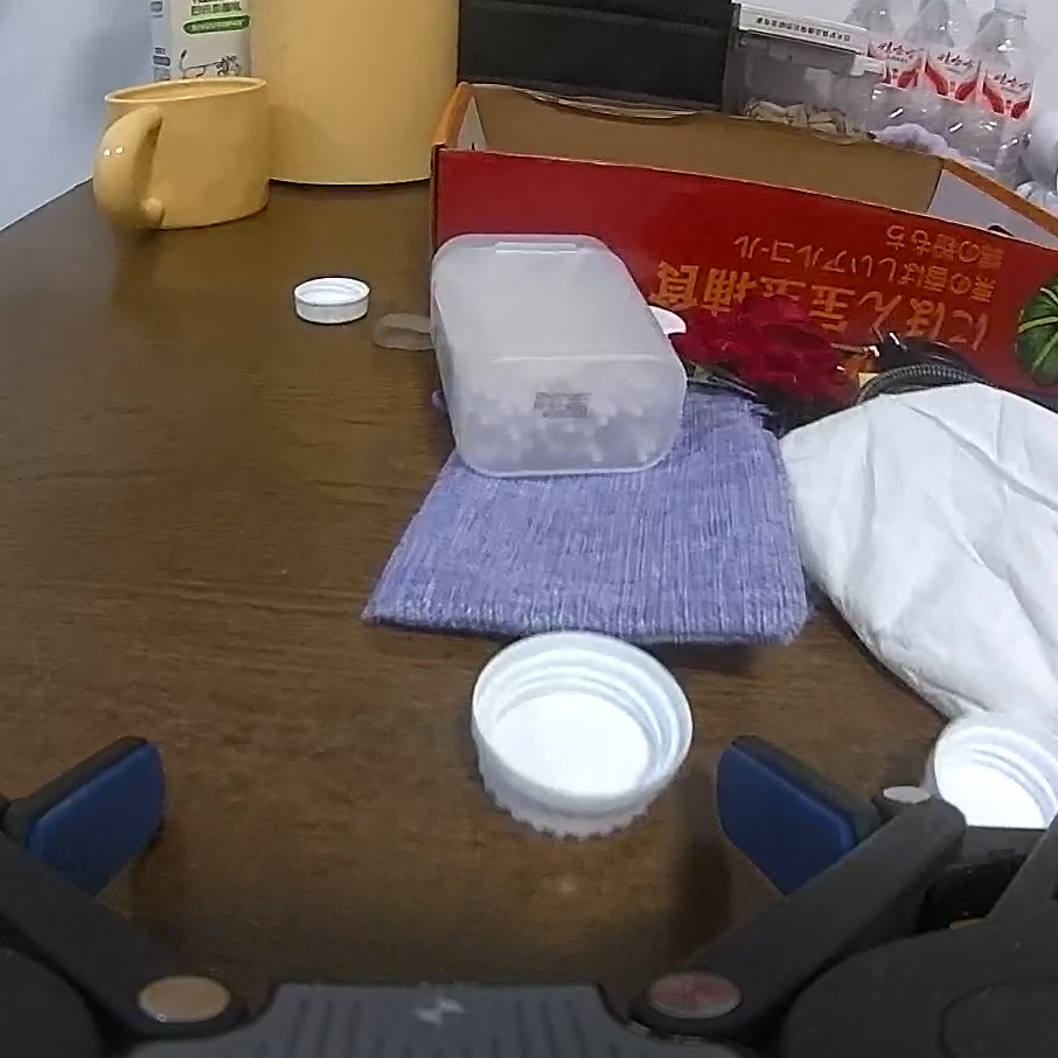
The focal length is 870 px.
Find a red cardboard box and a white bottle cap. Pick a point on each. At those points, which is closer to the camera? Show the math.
Red cardboard box: at (775, 251), depth ≈ 31.4 cm
White bottle cap: at (579, 731), depth ≈ 15.5 cm
Depths: 15.5 < 31.4
Answer: white bottle cap
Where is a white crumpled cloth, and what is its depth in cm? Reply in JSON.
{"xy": [968, 538], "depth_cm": 18.5}
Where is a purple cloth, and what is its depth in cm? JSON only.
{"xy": [598, 538], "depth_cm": 21.5}
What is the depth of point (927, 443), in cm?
19.9
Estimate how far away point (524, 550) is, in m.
0.214
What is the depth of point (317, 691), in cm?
18.3
